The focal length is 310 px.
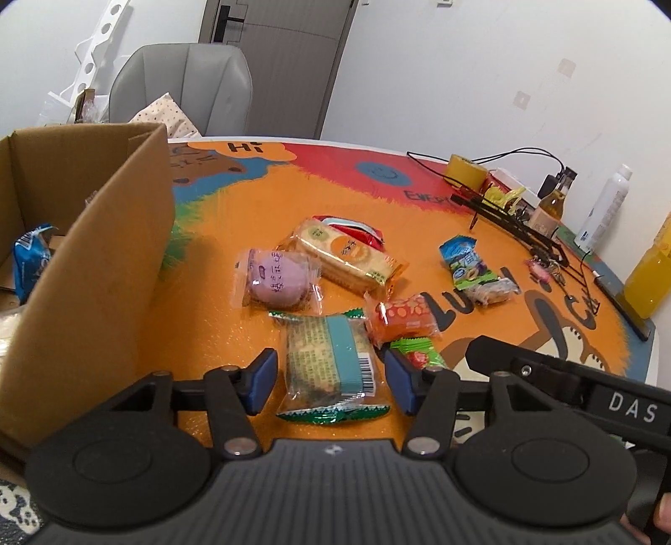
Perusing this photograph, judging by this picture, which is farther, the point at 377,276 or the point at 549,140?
the point at 549,140

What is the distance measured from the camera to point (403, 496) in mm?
45

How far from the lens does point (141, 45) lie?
3.520ft

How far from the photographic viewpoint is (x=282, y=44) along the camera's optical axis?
141.5cm

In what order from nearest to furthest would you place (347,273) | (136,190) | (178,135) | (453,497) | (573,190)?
(453,497) → (136,190) → (347,273) → (573,190) → (178,135)

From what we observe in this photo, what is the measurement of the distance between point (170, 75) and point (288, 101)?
1.107 m

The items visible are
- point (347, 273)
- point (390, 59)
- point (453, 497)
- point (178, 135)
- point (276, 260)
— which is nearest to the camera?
point (453, 497)

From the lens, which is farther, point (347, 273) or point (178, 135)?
point (178, 135)

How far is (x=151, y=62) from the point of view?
0.670 metres

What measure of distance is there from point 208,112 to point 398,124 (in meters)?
0.815

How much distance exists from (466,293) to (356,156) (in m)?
0.334

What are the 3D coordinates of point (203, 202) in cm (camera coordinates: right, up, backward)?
(-12.7, 7.8, -28.6)

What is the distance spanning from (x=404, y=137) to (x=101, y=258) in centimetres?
133.6

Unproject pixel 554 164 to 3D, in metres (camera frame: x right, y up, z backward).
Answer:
(0.618, 0.323, -0.658)

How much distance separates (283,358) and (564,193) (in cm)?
52.8

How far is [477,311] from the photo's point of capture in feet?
0.852

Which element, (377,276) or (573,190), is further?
(573,190)

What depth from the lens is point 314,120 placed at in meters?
1.868

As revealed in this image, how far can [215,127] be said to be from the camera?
2.793ft

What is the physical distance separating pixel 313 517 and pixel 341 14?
2.122m

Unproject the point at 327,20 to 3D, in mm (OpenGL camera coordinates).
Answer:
(-25, 1553, -1384)

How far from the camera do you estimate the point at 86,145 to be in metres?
0.152

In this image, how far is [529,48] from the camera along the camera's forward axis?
606 mm
